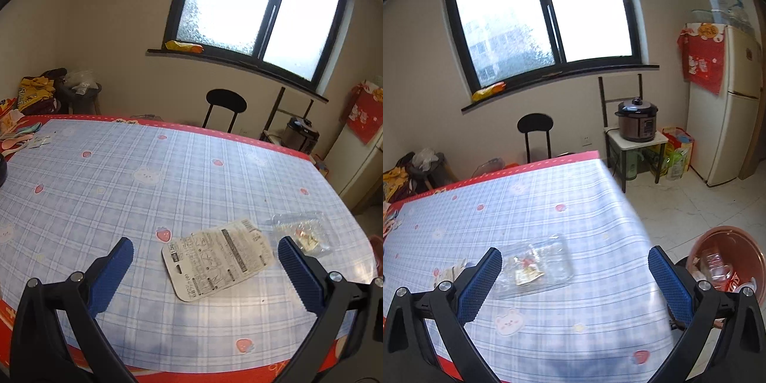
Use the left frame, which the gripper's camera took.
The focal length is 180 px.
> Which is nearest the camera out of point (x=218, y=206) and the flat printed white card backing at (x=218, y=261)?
flat printed white card backing at (x=218, y=261)
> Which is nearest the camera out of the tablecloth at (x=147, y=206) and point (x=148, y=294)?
point (x=148, y=294)
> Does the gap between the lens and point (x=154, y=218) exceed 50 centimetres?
no
